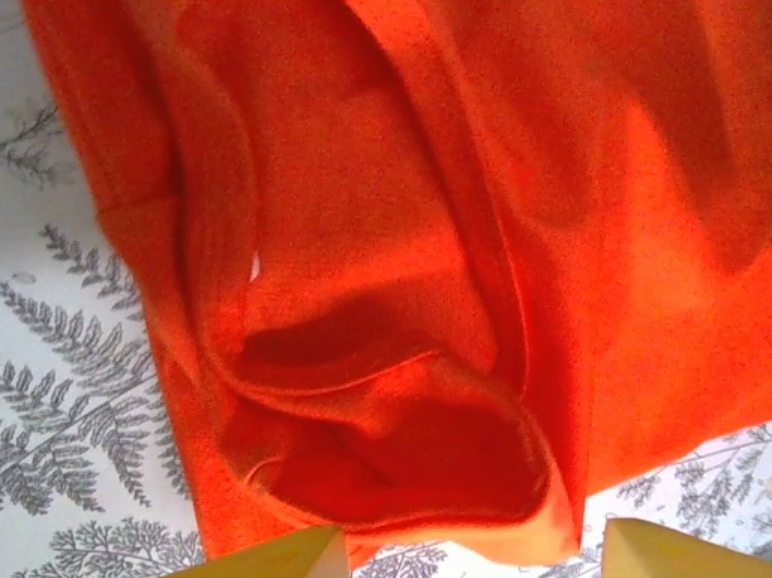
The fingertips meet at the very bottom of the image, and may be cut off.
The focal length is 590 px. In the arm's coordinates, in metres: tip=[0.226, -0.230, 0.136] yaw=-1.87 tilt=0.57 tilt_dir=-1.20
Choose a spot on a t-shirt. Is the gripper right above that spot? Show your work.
T-shirt: pixel (460, 231)
Spot straight below the gripper: (356, 440)
Gap right in the picture ≈ 0.038 m
Gap up in the picture ≈ 0.057 m
Picture right, in the arm's axes = (cos(yaw), sin(yaw)) = (cos(-1.87), sin(-1.87)) = (-0.295, -0.956)
Picture up, in the arm's axes = (-sin(yaw), cos(yaw)) = (0.956, -0.295)
Move = gap right × picture right + gap up × picture up = 0.038 × (-0.295, -0.956) + 0.057 × (0.956, -0.295) = (0.043, -0.053) m
New position = tip + move = (0.226, -0.230) + (0.043, -0.053) = (0.269, -0.283) m
Distance to move = √(0.043² + (-0.053)²) = 0.068 m
Lined up (within 0.02 m)? 0.068 ≥ 0.02, so no
